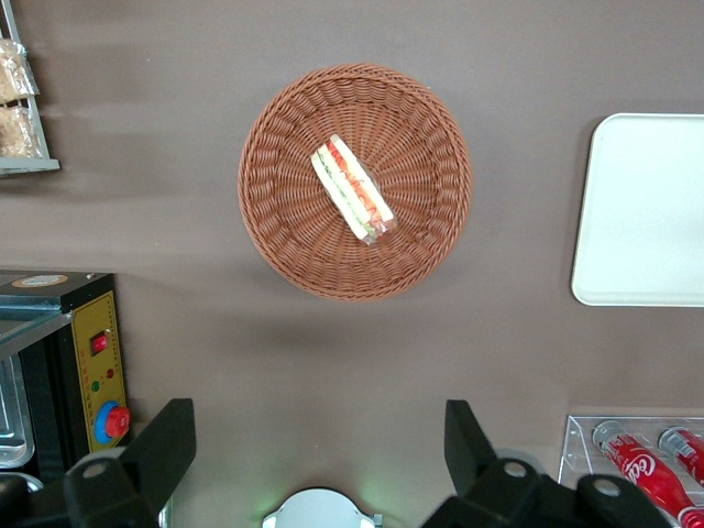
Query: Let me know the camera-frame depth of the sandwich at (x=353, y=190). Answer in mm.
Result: ~495 millimeters
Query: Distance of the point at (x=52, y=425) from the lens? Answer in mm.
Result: ~532 millimeters
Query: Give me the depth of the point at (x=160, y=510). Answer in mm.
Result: ~121 millimeters
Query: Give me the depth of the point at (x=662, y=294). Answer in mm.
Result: ~621 millimeters
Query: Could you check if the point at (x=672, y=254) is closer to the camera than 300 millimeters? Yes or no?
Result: no
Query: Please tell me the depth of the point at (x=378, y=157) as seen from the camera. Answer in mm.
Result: ~558 millimeters
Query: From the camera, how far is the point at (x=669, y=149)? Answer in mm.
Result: ~572 millimeters
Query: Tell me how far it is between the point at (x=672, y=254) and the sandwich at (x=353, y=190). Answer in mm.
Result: ~476 millimeters
